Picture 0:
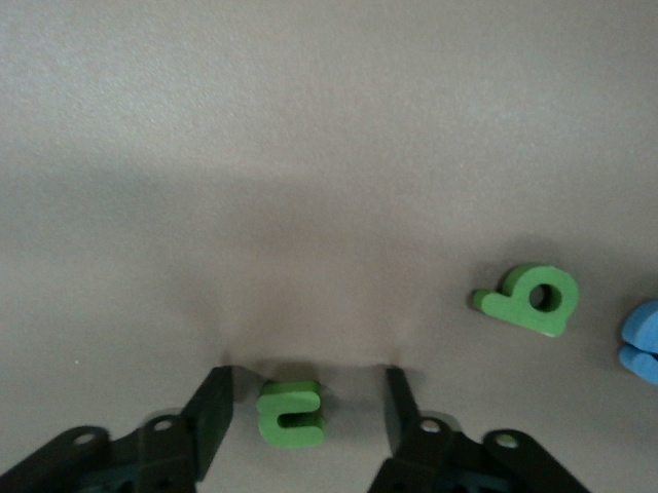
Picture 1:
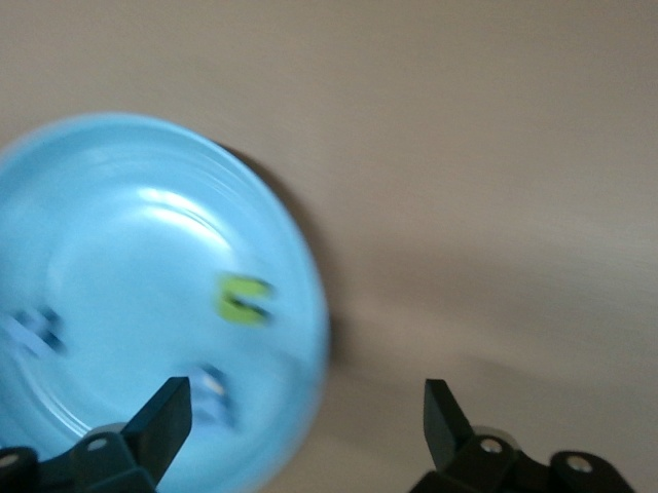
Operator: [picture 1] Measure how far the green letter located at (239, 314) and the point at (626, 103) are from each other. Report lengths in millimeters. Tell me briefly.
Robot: ~205 mm
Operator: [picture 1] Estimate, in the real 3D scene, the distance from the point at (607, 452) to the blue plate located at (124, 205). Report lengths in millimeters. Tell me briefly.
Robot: It's about 271 mm.
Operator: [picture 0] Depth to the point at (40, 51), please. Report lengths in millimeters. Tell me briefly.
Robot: Around 133 mm.
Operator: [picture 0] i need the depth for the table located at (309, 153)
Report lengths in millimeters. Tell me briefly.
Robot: About 137 mm.
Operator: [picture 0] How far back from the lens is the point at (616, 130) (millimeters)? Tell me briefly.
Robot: About 135 mm from the camera.
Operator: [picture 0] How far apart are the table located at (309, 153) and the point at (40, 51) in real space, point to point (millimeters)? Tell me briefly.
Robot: Around 96 mm.
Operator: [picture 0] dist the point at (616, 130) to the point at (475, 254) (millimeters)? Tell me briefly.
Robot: Somewhere around 63 mm.
